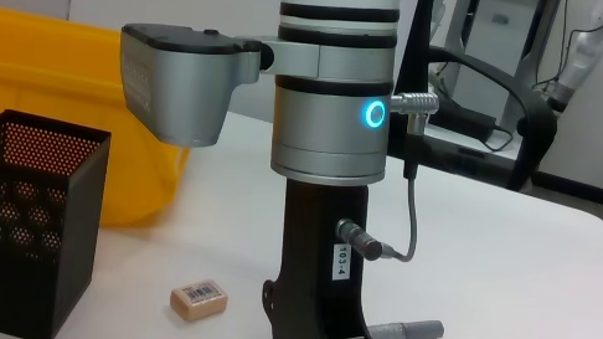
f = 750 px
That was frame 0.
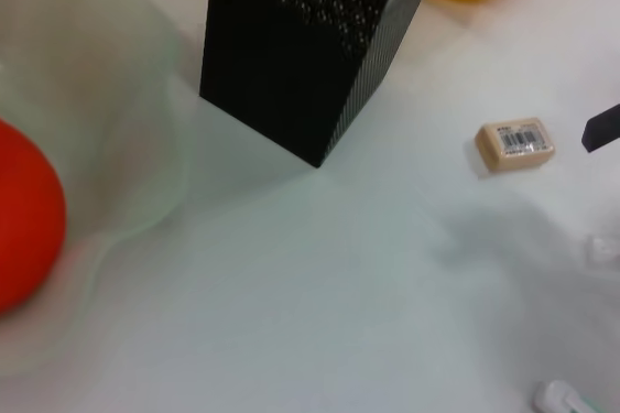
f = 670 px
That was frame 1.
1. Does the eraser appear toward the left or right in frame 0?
left
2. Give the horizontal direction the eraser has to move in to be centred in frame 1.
left
